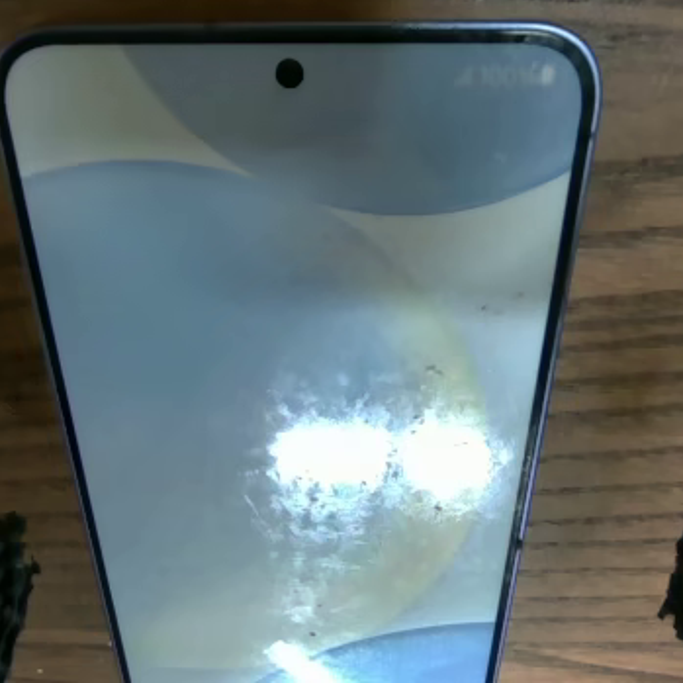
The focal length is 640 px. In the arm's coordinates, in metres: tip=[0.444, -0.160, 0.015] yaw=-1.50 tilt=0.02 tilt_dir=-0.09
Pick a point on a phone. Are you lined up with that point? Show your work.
Phone: pixel (300, 184)
Going straight down, the gripper lands at: (325, 503)
Error right in the picture ≈ -0.004 m
Error up in the picture ≈ 0.053 m
Picture right, in the arm's axes = (cos(yaw), sin(yaw)) = (cos(-1.50), sin(-1.50)) = (0.071, -0.997)
Picture up, in the arm's axes = (-sin(yaw), cos(yaw)) = (0.997, 0.071)
Move = error right · picture right + error up · picture up = -0.004 · (0.071, -0.997) + 0.053 · (0.997, 0.071) = (0.053, 0.008) m
New position = tip + move = (0.444, -0.160) + (0.053, 0.008) = (0.497, -0.152) m
Length of the move = √(0.053² + 0.008²) = 0.054 m
Lined up (within 0.02 m)? 0.054 ≥ 0.02, so no
